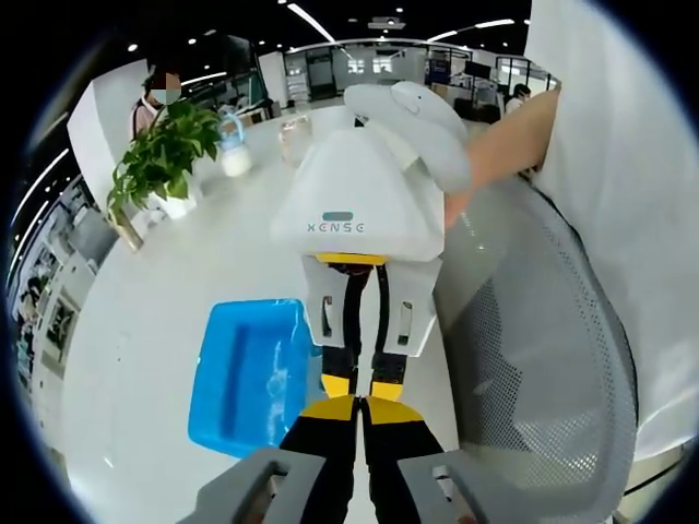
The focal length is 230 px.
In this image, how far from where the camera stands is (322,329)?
151mm

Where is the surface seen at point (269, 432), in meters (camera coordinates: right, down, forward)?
(-0.102, 0.165, 0.199)

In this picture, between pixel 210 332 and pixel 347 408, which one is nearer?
pixel 347 408

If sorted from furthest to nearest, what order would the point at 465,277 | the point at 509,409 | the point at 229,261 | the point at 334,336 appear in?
the point at 229,261
the point at 465,277
the point at 509,409
the point at 334,336

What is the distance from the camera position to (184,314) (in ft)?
1.003

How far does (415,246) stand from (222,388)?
282 mm

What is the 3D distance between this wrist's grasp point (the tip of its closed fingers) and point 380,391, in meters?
0.039

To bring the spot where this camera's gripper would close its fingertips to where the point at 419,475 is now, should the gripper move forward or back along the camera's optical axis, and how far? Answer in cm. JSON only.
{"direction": "back", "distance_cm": 6.9}

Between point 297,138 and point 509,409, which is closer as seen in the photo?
point 509,409

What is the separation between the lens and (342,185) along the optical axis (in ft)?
0.223

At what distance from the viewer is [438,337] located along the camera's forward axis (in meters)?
0.259

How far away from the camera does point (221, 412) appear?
20.6 cm

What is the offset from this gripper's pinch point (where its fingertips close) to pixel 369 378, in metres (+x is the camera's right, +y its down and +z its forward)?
(0.005, 0.047, 0.123)

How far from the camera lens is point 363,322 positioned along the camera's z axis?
28.2 cm

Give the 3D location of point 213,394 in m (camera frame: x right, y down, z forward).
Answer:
(-0.176, 0.133, 0.208)

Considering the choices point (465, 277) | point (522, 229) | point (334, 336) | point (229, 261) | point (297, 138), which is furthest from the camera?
point (297, 138)

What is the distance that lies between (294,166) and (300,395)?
59.3cm

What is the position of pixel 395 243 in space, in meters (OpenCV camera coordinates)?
(0.010, -0.012, 0.071)

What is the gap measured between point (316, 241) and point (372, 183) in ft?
0.085

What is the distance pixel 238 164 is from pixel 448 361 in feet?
2.430

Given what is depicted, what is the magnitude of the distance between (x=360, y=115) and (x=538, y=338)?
0.262 metres

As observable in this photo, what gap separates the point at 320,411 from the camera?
85 mm

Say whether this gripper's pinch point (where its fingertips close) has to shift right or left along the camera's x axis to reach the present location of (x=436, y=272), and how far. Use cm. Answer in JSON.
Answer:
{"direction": "right", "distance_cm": 4.0}

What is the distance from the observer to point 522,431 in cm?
16.3

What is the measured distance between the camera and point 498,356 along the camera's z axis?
9.16 inches

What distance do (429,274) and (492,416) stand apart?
0.658ft

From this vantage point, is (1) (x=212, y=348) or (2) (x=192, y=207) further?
(2) (x=192, y=207)
